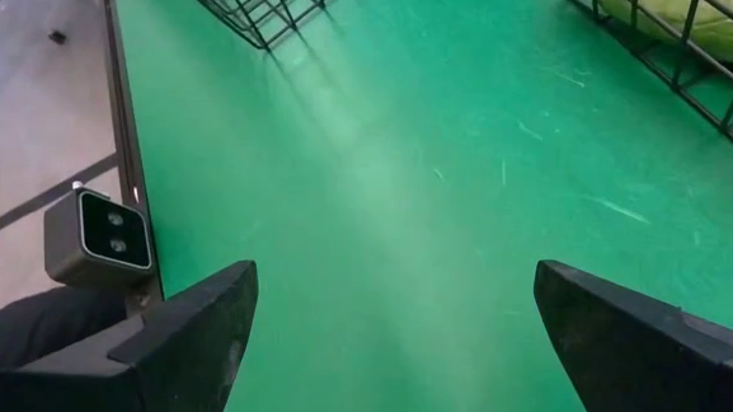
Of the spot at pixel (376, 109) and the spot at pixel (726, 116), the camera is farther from the spot at pixel (376, 109).
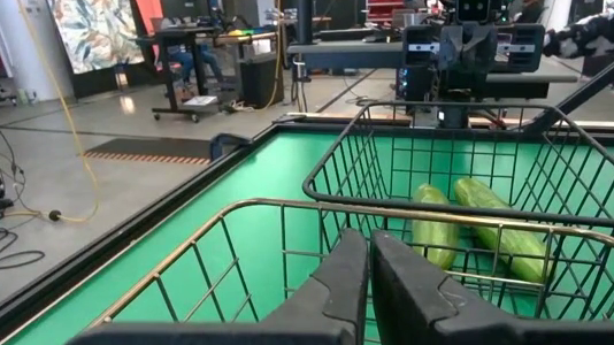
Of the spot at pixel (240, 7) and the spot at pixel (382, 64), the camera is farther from the spot at pixel (240, 7).
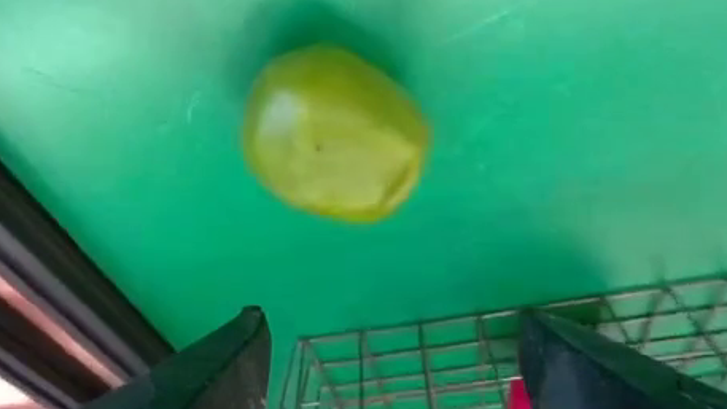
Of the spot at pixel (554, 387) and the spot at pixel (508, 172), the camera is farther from the spot at pixel (508, 172).
